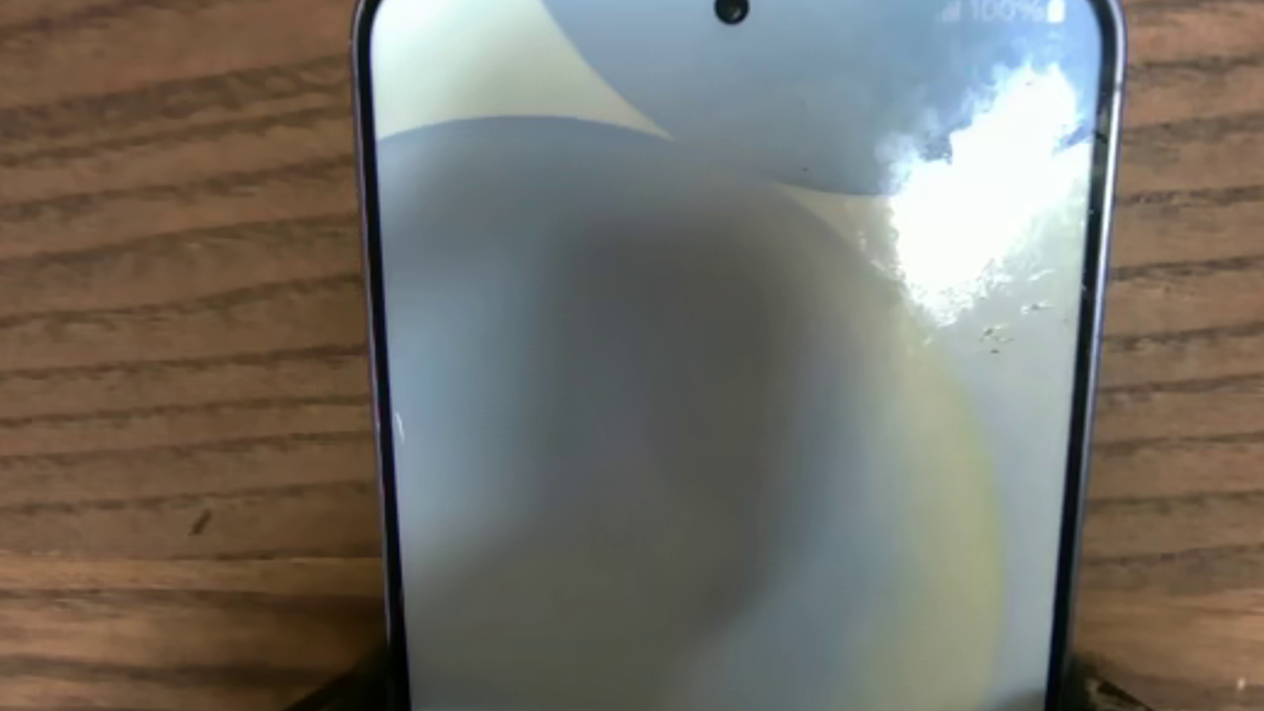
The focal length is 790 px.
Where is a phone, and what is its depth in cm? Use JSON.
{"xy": [736, 198], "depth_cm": 7.6}
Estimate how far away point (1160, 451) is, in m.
0.093
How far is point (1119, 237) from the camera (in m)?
0.089
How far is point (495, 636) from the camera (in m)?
0.086
